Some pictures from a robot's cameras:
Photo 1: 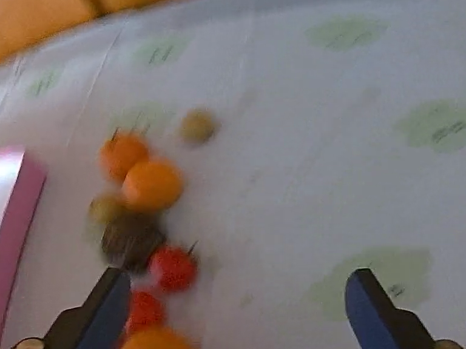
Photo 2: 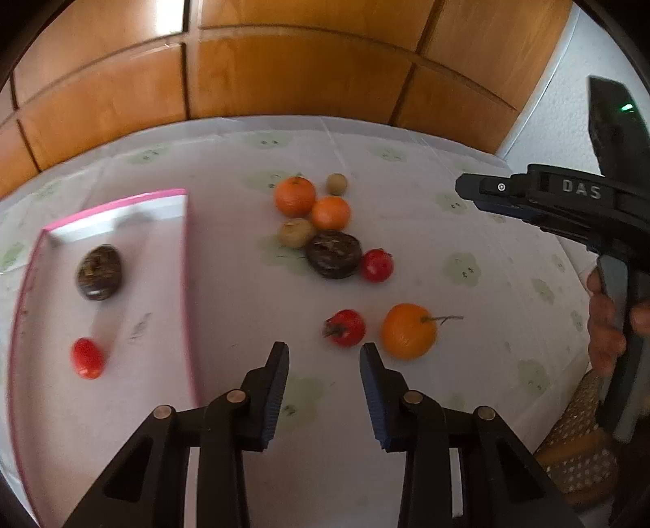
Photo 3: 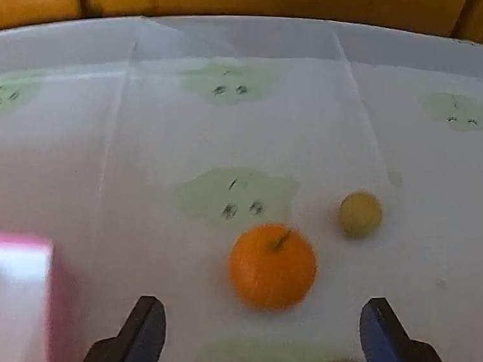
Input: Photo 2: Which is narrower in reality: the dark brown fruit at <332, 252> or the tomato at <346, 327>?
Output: The tomato.
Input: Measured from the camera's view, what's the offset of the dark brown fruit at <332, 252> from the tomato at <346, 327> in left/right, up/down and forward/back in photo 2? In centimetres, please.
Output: Left: 0.8 cm / up: 5.3 cm / forward: 2.9 cm.
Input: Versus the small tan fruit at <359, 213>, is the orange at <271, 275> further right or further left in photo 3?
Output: Left.
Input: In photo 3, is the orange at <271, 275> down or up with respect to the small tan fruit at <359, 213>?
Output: Down.
